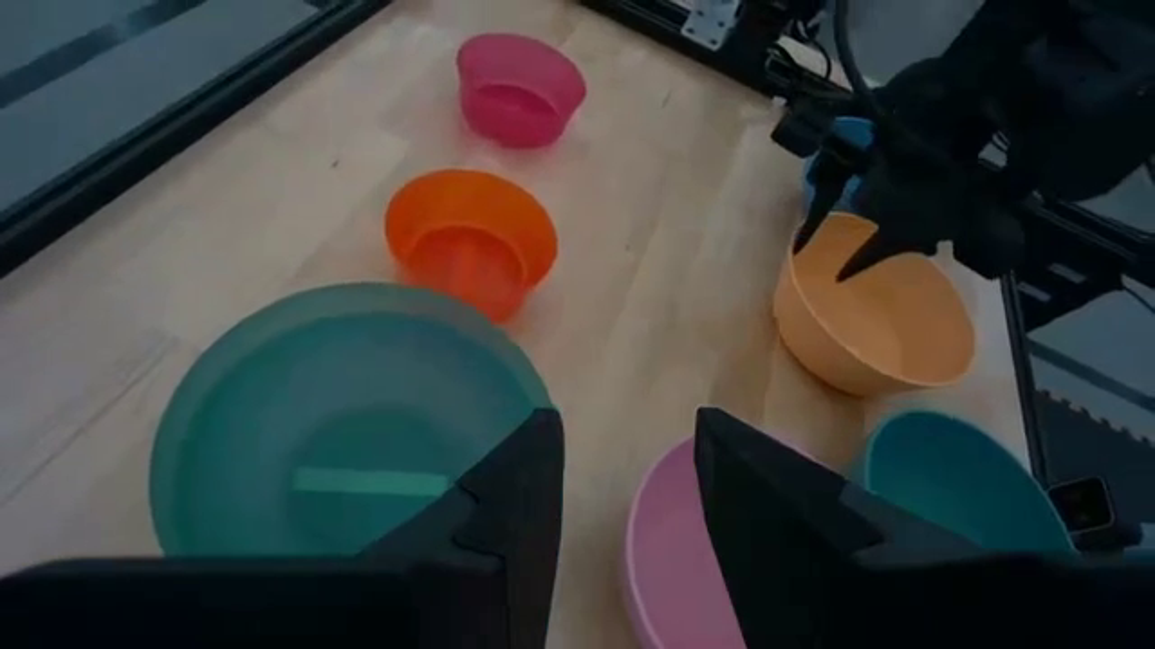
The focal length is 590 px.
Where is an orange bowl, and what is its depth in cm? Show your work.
Pixel: (471, 237)
Opposite edges: (390, 200), (546, 271)
Apparent span = √((546 − 390)² + (271 − 200)²) = 171 px
Actual span ≈ 12.0 cm
Distance from the camera = focal length × actual span ÷ apparent span = 590 × 12.0 ÷ 171 = 41.4 cm
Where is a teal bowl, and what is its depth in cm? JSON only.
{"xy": [932, 466], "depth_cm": 42.4}
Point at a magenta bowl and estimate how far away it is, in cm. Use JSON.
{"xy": [679, 606], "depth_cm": 34.5}
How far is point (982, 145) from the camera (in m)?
0.365
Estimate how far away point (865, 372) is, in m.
0.429
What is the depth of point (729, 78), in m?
0.716
